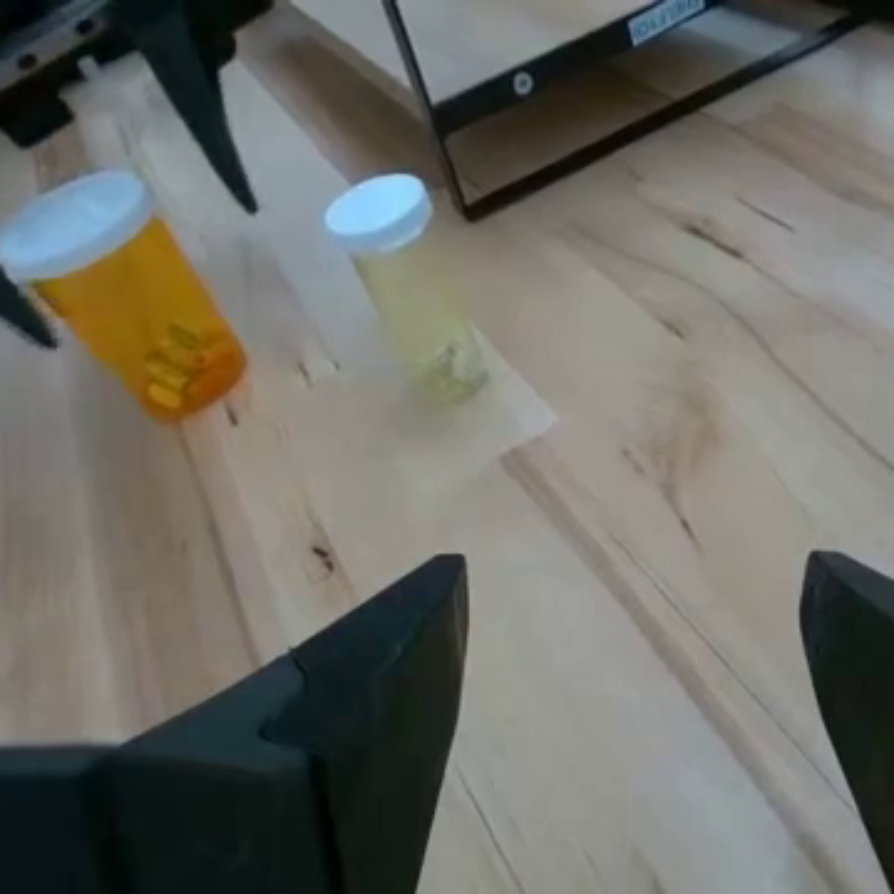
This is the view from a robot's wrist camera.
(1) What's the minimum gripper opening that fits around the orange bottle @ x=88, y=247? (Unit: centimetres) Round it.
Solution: Roughly 4 cm
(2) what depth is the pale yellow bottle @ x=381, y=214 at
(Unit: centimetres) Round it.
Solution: Roughly 20 cm
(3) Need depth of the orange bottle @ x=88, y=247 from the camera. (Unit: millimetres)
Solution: Roughly 218 mm
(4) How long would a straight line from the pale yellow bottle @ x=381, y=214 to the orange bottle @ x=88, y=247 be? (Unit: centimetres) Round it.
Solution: Roughly 9 cm
